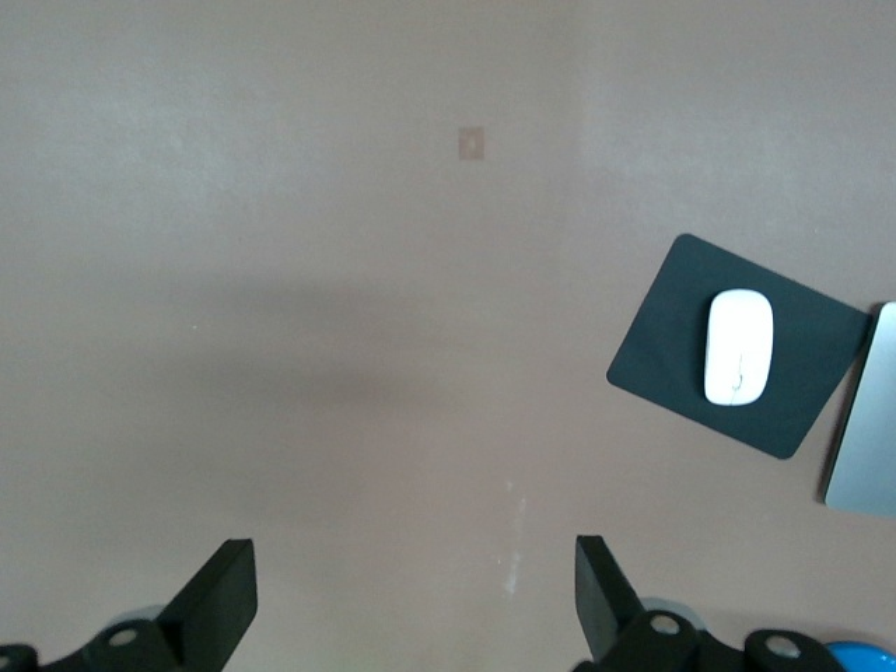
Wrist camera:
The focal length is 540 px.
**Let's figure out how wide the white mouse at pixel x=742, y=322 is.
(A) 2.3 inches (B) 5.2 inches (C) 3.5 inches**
(A) 2.3 inches

